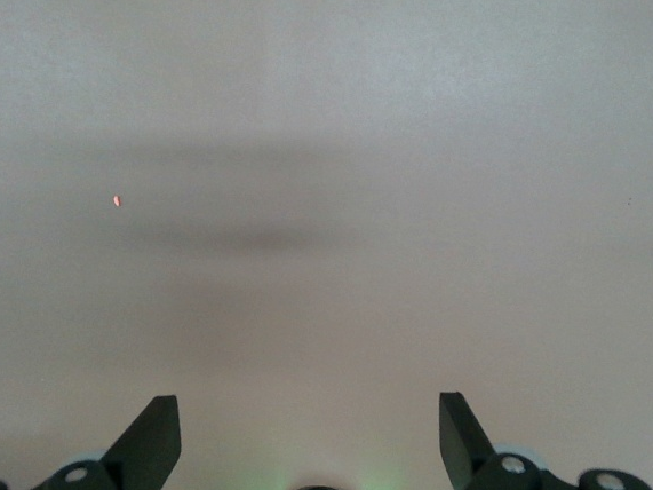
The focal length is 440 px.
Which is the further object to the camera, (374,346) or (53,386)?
(53,386)

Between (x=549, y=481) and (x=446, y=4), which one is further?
(x=446, y=4)

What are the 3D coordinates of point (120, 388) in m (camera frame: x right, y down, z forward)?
(-0.315, 0.220, 0.685)

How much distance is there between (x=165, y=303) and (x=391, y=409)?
369 mm

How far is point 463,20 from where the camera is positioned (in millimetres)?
498

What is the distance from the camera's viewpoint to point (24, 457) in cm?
73.8

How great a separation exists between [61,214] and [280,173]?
305 millimetres

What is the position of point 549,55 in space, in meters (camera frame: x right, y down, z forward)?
(0.261, -0.222, 0.504)

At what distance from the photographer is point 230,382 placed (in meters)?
0.67

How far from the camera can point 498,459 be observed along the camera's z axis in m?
0.11

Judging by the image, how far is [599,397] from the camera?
0.64 metres

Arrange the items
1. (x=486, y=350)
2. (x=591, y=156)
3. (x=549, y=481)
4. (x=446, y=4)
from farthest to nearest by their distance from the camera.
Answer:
(x=486, y=350), (x=591, y=156), (x=446, y=4), (x=549, y=481)

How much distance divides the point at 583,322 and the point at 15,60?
2.671ft

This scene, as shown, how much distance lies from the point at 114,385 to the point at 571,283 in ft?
2.24

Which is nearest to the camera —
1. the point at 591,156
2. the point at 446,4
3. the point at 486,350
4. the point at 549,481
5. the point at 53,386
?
the point at 549,481

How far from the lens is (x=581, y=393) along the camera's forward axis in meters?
0.64

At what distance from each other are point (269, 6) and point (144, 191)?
0.917 ft

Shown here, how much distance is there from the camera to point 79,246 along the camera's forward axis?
615 millimetres

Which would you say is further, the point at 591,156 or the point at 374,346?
the point at 374,346

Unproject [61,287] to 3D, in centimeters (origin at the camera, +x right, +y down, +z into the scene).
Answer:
(-37.7, 6.1, 63.6)

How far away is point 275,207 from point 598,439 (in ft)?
1.98

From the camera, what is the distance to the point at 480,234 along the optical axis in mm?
577

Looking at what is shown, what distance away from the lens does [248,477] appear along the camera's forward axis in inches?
28.66
